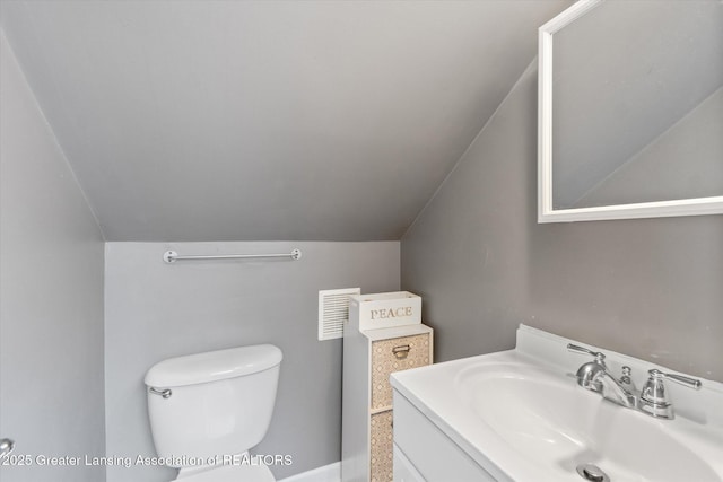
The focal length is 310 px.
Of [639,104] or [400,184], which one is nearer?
[639,104]

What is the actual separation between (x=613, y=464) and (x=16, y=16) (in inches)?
66.4

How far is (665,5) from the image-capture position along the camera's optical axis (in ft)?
2.42

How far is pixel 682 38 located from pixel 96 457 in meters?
2.24

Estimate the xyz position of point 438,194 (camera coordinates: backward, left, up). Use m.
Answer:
(-1.50, -0.37, 0.22)

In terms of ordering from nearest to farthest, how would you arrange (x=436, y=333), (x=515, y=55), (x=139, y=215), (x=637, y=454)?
(x=637, y=454)
(x=515, y=55)
(x=139, y=215)
(x=436, y=333)

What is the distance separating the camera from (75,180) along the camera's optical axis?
1062 millimetres

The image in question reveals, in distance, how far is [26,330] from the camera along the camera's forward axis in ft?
2.59

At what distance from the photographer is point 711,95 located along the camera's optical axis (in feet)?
2.20

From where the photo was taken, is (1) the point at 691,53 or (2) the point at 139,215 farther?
(2) the point at 139,215

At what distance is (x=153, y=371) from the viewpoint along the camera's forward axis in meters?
1.21

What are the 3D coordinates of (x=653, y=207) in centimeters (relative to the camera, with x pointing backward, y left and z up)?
(-71, -66, 8)

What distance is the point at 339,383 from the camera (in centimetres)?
170

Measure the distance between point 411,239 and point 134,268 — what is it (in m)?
1.30

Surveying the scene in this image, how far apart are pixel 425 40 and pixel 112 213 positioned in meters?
1.27

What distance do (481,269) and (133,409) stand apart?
1.56 metres

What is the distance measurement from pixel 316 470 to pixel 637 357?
1551mm

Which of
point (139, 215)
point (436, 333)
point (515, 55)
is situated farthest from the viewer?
point (436, 333)

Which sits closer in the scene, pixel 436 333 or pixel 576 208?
pixel 576 208

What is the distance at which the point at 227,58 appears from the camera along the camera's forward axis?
2.88 feet

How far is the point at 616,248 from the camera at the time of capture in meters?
0.83

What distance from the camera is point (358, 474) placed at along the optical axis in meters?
1.42

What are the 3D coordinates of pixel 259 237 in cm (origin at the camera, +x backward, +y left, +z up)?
(-150, 49, 2)
